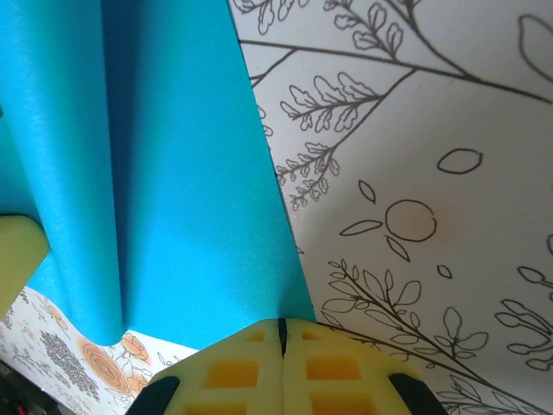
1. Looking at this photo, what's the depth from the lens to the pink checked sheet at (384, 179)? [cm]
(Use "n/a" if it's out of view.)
n/a
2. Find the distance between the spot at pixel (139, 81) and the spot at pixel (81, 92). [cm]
1.3 cm or so.
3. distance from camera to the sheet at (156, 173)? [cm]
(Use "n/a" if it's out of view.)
Approximately 8.8 cm.
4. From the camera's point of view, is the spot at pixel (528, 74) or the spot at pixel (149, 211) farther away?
The spot at pixel (149, 211) is the farther one.
